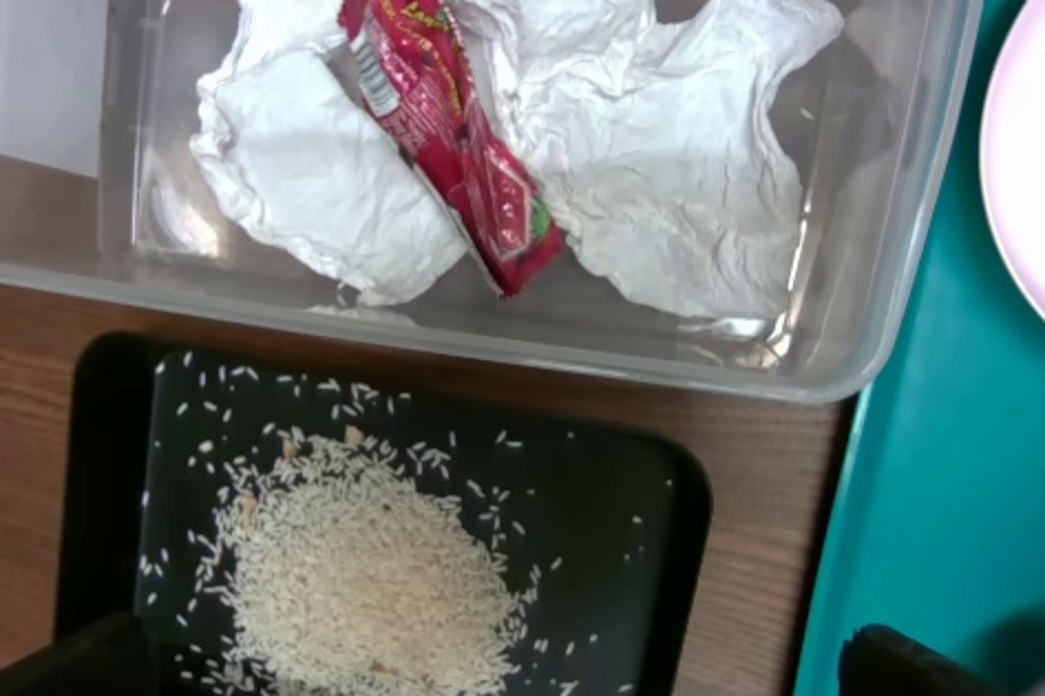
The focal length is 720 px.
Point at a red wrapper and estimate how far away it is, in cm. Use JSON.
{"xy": [414, 67], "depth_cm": 26.9}
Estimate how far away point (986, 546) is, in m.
0.273
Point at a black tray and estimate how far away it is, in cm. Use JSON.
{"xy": [604, 476], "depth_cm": 30.2}
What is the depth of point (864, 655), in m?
0.091
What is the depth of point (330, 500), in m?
0.328
